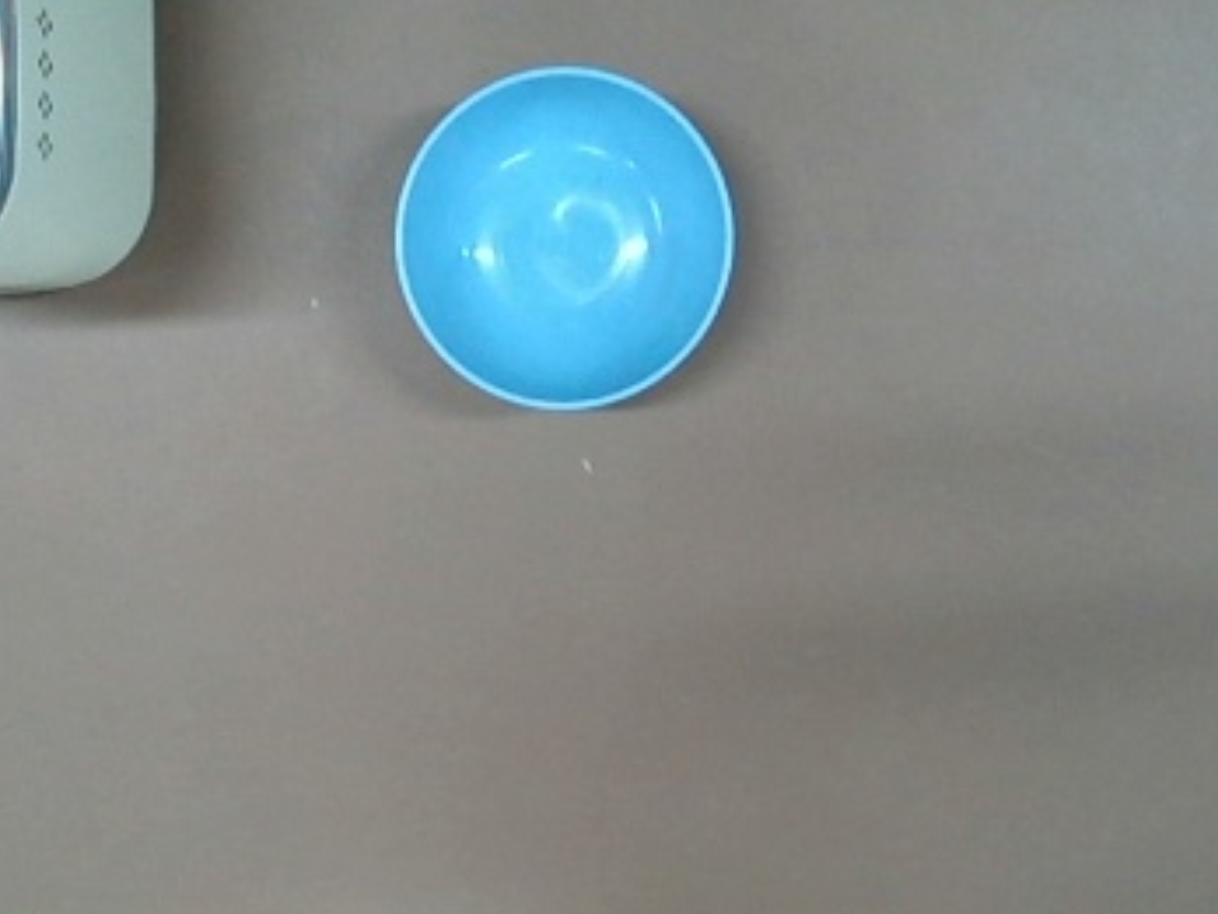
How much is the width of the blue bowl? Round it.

About 14 centimetres, judging by the image.

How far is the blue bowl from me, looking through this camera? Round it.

It's roughly 58 centimetres from the lens.

